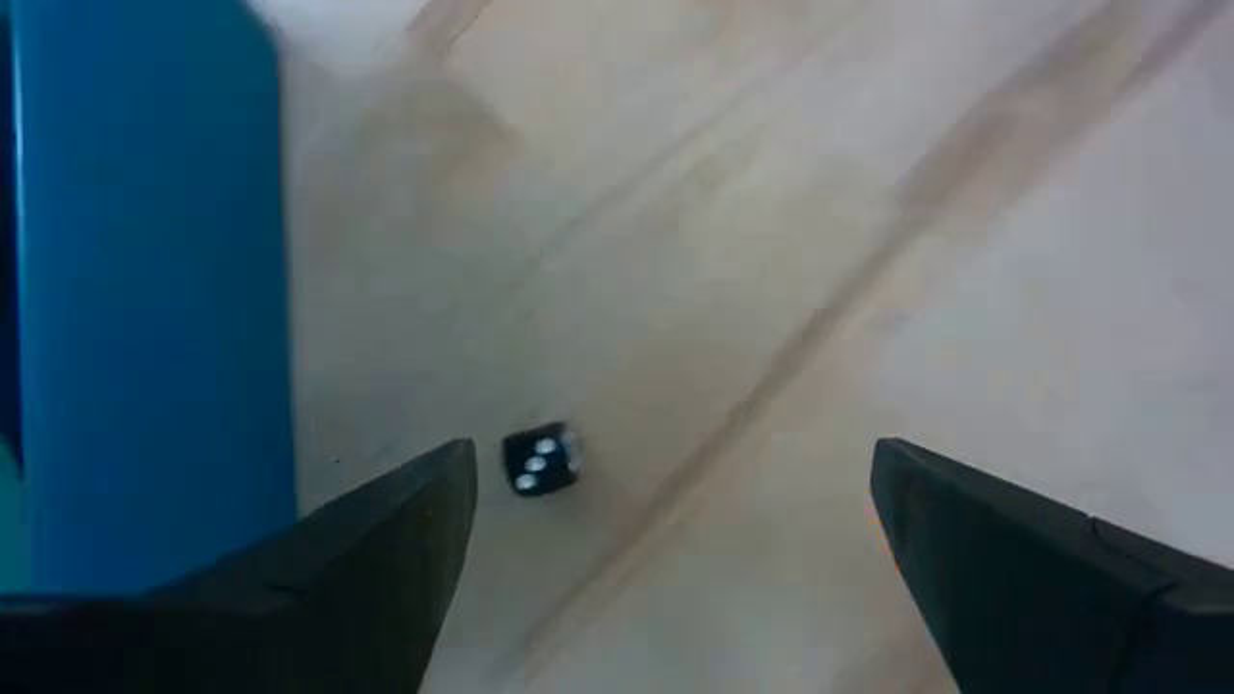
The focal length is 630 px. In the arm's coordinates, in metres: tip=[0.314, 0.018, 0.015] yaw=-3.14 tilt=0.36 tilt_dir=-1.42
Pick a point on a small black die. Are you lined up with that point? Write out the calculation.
Small black die: at (536, 450)
Where the gripper would land: (675, 437)
Error right in the picture ≈ -0.029 m
Error up in the picture ≈ -0.001 m
Picture right, in the arm's axes = (cos(yaw), sin(yaw)) = (cos(-3.14), sin(-3.14)) = (-1.000, -0.002)
Picture up, in the arm's axes = (-sin(yaw), cos(yaw)) = (0.002, -1.000)
Move = error right × picture right + error up × picture up = -0.029 × (-1.000, -0.002) + (-0.001) × (0.002, -1.000) = (0.029, 0.001) m
New position = tip + move = (0.314, 0.018) + (0.029, 0.001) = (0.343, 0.019) m
Length of the move = √(0.029² + 0.001²) = 0.029 m
Lined up (within 0.02 m)? 0.029 ≥ 0.02, so no
